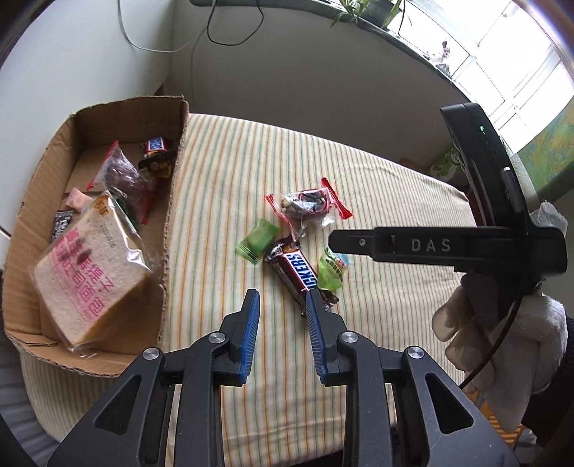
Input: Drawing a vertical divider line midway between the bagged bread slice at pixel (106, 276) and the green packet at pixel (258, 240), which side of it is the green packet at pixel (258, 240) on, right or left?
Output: Right
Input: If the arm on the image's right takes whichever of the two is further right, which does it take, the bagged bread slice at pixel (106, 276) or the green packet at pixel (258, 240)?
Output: The green packet
